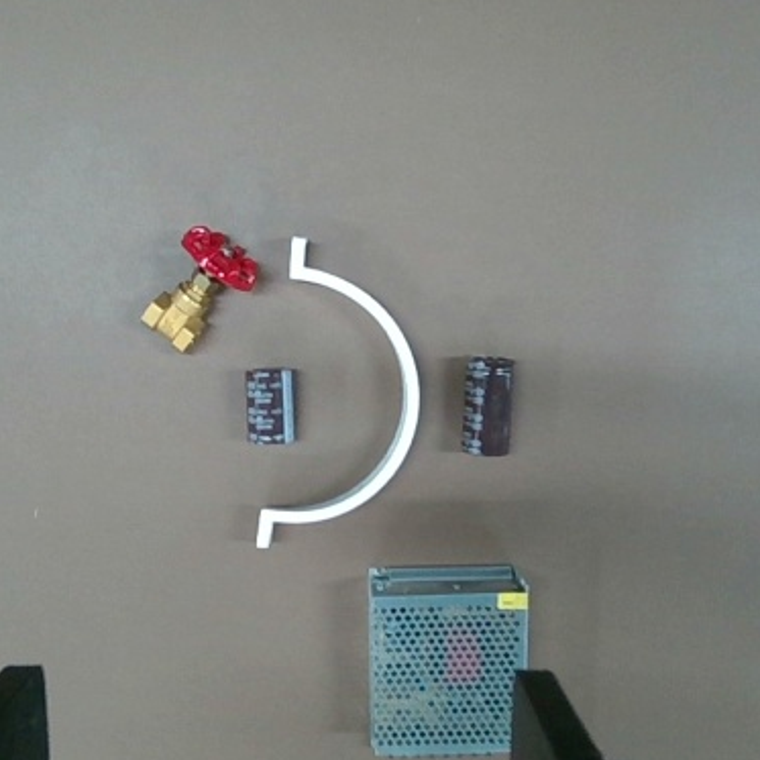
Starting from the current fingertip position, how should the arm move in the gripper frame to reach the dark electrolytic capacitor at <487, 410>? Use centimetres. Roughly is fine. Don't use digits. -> right: eleven centimetres; up: four centimetres; forward: thirty-three centimetres
